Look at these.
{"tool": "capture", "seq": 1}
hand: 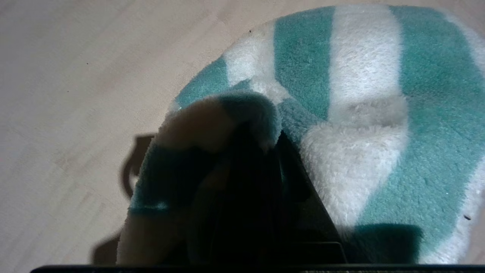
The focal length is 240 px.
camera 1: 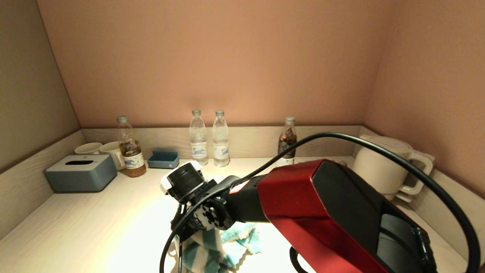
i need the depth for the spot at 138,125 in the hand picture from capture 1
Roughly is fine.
about 6 inches
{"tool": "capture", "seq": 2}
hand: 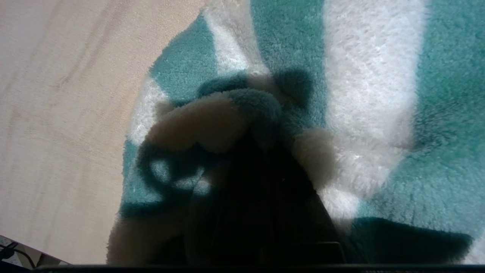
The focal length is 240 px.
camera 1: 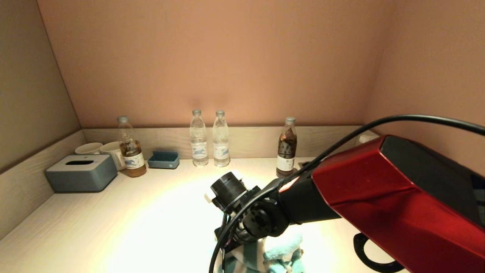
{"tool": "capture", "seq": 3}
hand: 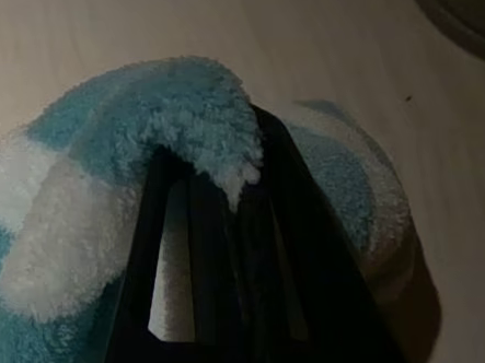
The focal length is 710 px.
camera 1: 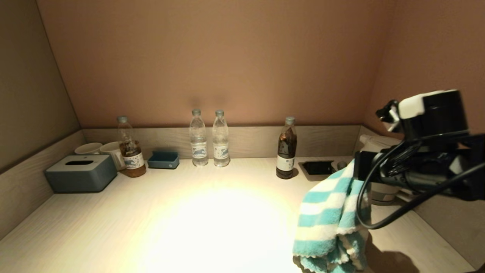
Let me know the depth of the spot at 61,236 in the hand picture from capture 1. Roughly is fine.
about 6 inches
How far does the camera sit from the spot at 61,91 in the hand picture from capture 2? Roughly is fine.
about 5 inches
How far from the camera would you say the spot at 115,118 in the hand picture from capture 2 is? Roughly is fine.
about 5 inches
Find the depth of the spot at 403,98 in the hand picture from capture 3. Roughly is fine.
about 14 inches
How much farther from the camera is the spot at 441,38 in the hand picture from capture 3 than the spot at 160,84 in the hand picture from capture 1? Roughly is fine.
8 inches
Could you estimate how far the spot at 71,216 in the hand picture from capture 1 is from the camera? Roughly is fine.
about 6 inches
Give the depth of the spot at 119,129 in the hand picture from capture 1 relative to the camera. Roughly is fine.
about 6 inches
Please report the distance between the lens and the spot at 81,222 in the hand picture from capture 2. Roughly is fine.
about 6 inches
